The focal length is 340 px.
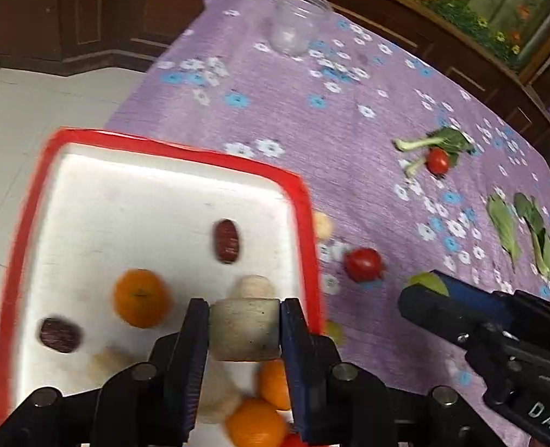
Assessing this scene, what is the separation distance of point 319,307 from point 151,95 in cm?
25.5

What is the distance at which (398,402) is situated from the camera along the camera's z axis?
0.07 m

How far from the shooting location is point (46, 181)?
0.20 metres

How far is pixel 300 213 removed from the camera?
0.910 feet

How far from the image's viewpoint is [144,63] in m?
1.33

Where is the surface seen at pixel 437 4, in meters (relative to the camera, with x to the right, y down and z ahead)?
(0.678, -0.868, 1.016)

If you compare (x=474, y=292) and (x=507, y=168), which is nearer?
(x=474, y=292)

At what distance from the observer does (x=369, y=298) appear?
283mm

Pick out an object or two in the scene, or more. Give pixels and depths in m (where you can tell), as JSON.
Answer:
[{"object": "red tomato", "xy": [437, 160], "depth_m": 0.395}, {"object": "clear jar", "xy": [298, 18]}, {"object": "purple flowered cloth", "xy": [346, 127], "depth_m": 0.387}, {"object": "red-rimmed white tray", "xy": [130, 204], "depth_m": 0.231}]

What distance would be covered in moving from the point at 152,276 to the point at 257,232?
100mm

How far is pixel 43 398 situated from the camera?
2.30 inches

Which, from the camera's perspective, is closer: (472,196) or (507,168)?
(472,196)

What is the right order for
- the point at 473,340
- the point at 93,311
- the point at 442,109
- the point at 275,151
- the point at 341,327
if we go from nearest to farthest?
the point at 473,340 → the point at 93,311 → the point at 341,327 → the point at 275,151 → the point at 442,109

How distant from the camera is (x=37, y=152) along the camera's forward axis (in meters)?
1.00

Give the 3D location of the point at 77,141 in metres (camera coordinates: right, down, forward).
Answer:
(-0.147, -0.062, 0.214)

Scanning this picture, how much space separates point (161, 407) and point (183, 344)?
0.89 inches

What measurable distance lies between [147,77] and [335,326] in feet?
1.04

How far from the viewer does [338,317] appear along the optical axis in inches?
10.37
